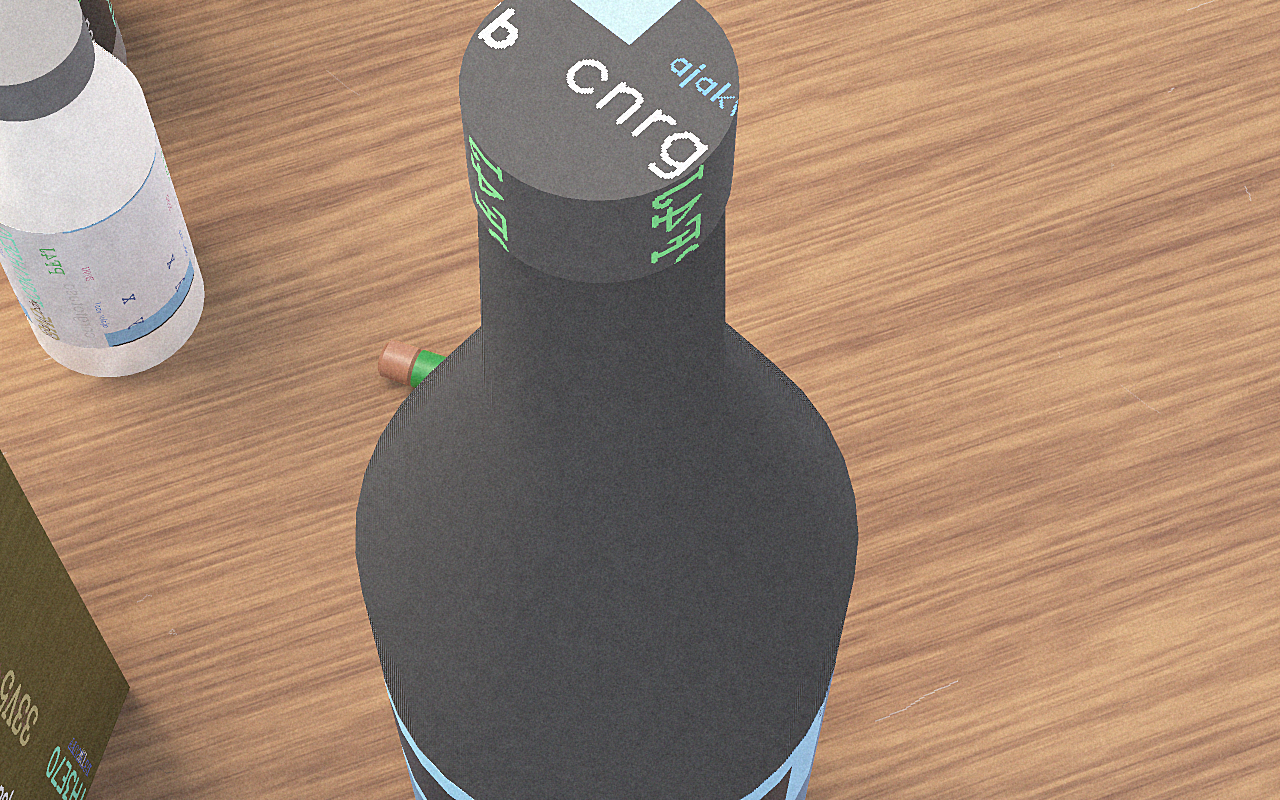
What's the z-distance of point 94,228 from the camera? about 20.2 inches
What's the z-distance of the bottle at 605,451 from the camera? about 11.5 inches
What's the z-distance of point 718,236 from the camera? about 10.5 inches
What's the z-distance of point 249,779 from the camera? about 20.6 inches
What's the z-distance of point 168,278 from the camera? about 21.6 inches
What's the z-distance of point 1068,71 from the camera? about 24.2 inches
Tell me the distance from the camera to point 652,217. about 9.7 inches
